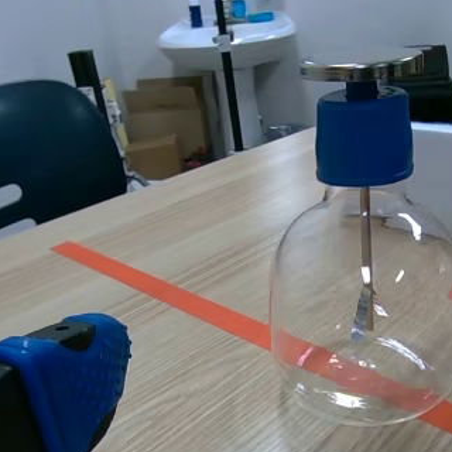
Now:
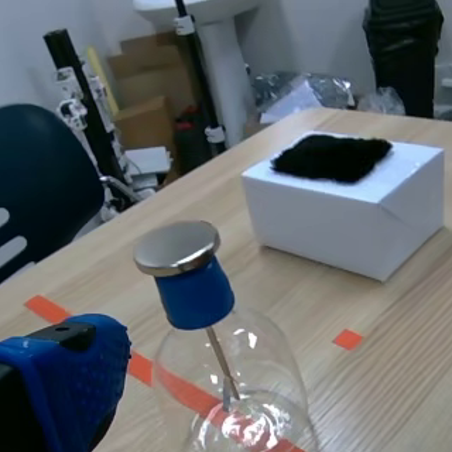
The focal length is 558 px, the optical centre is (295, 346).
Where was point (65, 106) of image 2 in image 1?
hidden
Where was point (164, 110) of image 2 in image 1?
[175, 148]
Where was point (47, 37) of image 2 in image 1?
[71, 54]
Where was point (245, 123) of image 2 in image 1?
hidden
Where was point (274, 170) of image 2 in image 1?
hidden
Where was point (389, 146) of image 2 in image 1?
out of view
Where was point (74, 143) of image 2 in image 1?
[105, 131]
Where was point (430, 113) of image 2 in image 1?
hidden
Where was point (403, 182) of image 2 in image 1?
out of view
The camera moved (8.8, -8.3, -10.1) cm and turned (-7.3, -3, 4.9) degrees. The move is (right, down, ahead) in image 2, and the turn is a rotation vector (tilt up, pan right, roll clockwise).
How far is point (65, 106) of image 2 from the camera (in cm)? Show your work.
Same point in image 1: hidden, so can't triangulate
Depth by eye ≈ 177.5 cm
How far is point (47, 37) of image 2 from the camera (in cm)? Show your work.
Same point in image 1: (71, 54)
Lens distortion: too large to triangulate
Depth by eye ≈ 164.6 cm
